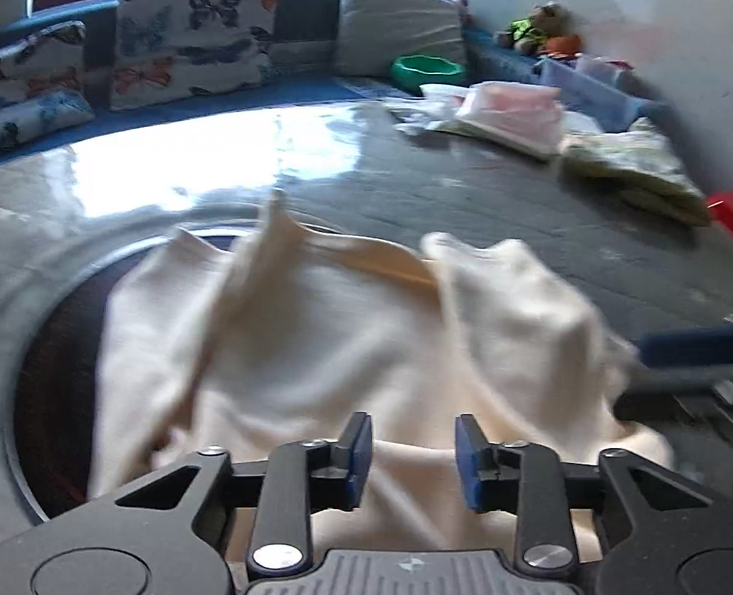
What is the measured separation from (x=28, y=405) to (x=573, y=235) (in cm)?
41.5

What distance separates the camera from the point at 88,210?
319mm

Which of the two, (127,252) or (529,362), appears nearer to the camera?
(529,362)

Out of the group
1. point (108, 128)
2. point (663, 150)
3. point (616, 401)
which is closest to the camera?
point (616, 401)

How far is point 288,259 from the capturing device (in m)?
0.287

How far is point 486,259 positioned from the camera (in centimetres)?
29.6

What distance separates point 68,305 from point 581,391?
298mm

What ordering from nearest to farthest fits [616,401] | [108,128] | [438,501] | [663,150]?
[438,501] → [616,401] → [663,150] → [108,128]

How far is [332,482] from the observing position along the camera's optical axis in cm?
9.2

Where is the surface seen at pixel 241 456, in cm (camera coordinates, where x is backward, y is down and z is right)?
(-19.0, 6.9, -5.6)

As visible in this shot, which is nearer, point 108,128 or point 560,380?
point 560,380

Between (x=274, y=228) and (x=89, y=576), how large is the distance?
242 millimetres

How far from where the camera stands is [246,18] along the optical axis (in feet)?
4.727

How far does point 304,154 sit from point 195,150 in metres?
0.105

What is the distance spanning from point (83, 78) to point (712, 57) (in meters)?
2.209

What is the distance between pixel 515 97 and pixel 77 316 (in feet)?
1.570

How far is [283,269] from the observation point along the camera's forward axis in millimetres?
280

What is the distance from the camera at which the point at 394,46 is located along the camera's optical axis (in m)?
1.693

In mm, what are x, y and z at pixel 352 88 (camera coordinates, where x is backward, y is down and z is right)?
(-1586, -767, -66)

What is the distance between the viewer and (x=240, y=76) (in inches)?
58.74

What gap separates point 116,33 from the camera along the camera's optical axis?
4.126 feet

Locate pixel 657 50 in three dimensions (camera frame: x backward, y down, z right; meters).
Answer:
(-1.306, -0.952, 1.063)

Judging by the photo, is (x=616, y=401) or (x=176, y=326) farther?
(x=176, y=326)
